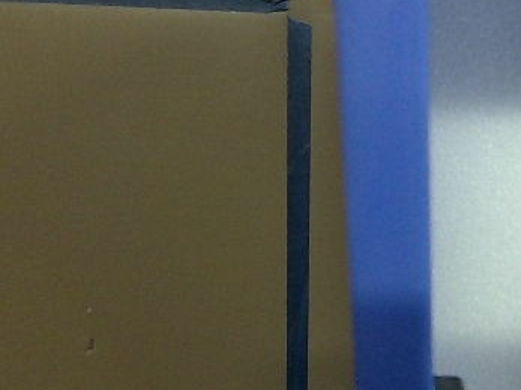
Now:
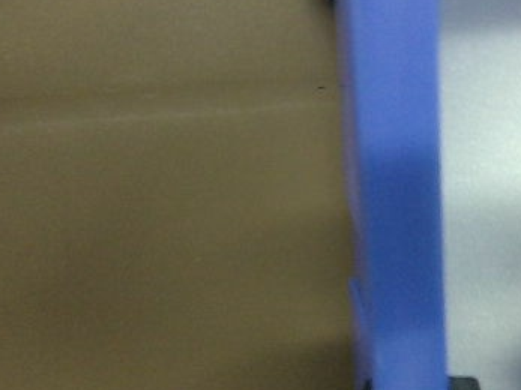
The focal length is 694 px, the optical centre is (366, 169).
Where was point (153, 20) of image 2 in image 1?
out of view
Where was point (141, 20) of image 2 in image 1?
out of view
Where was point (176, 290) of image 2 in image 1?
out of view
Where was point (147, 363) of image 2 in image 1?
out of view
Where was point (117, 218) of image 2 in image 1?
out of view
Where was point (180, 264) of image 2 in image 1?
out of view
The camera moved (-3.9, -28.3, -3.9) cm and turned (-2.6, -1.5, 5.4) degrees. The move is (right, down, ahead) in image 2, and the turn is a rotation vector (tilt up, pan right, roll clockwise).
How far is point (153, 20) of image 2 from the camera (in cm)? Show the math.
Same point in image 1: out of view, so can't triangulate
Estimated depth ≈ 23.4 cm
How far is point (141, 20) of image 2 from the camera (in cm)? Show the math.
Same point in image 1: out of view, so can't triangulate
Estimated depth ≈ 23.4 cm
